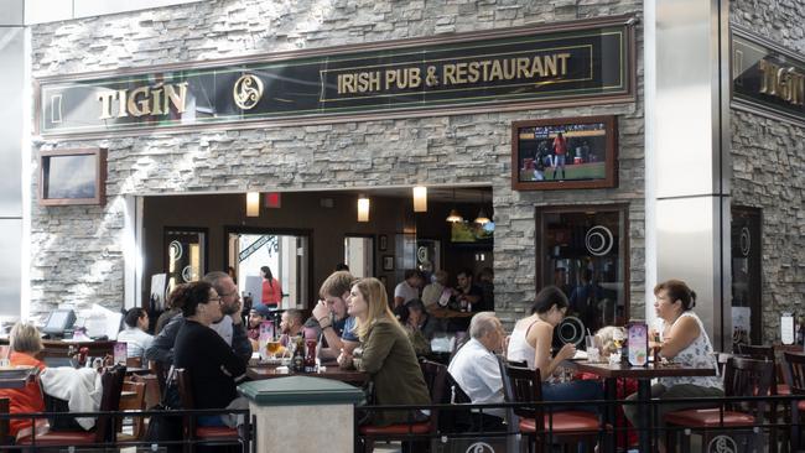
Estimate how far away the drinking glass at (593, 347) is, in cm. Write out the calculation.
Opposite edges: (590, 335), (594, 362)
Real size: about 20.4 cm
Size in the image = sqrt((594 - 590)^2 + (362 - 335)^2) = 27 px
Focal length: about 1230 px
Depth = focal length * real size / size in the image = 1230 * 20.4 / 27 = 929.3 cm
